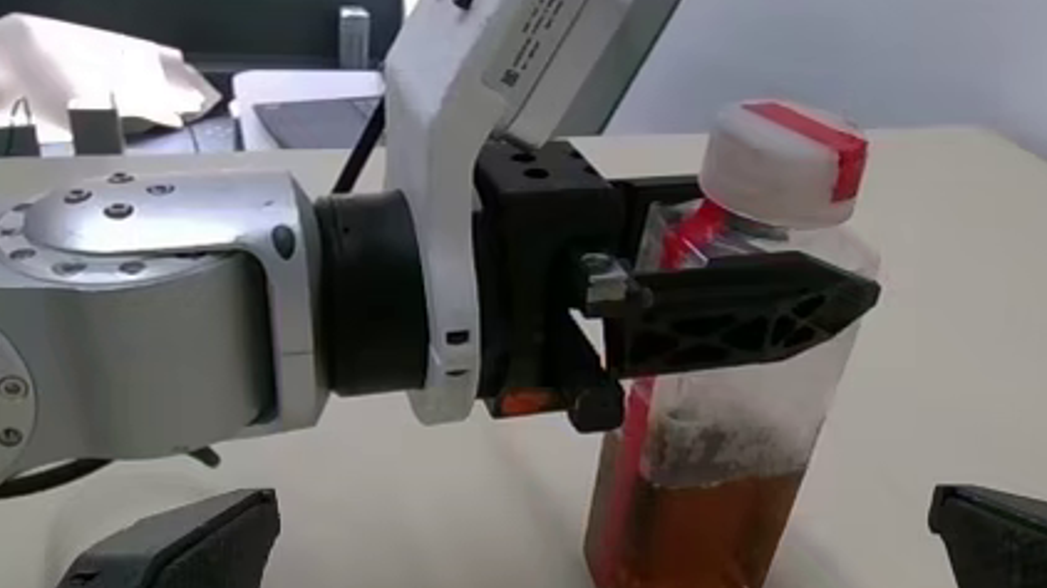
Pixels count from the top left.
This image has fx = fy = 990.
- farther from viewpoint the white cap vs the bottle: The bottle.
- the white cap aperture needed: 1.4 in.
